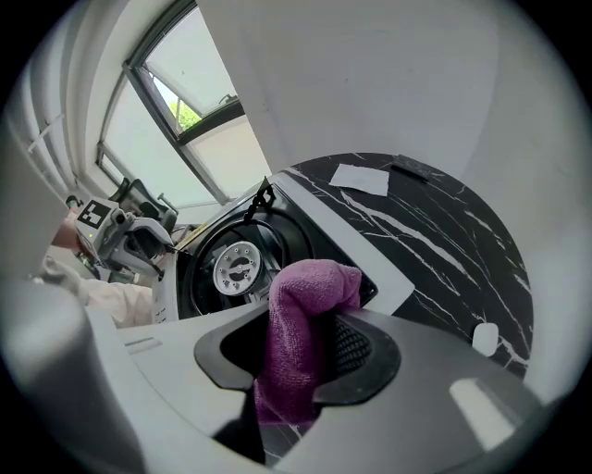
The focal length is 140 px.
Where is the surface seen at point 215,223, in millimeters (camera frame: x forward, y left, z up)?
(212, 137, 17)

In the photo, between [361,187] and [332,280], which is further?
[361,187]

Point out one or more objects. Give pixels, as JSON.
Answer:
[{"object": "window", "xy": [179, 98]}]

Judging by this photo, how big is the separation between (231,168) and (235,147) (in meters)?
0.247

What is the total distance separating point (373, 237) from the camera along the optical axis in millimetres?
216

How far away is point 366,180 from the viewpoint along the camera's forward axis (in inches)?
11.38

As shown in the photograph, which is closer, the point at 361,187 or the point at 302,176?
the point at 361,187

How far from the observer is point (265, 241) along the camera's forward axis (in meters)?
0.163

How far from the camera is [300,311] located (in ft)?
0.254

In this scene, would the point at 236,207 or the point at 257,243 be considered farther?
the point at 236,207

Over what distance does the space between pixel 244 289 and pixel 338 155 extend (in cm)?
41.4

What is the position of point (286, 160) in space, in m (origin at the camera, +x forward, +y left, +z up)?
(0.646, 0.057, 0.362)

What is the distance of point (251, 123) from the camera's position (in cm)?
50.0

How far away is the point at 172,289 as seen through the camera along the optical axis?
0.159 meters

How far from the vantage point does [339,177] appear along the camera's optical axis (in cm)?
31.5

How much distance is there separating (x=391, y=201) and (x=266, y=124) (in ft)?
1.881

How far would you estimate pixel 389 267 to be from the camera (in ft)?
0.371

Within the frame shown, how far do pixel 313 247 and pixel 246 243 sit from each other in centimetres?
8.3
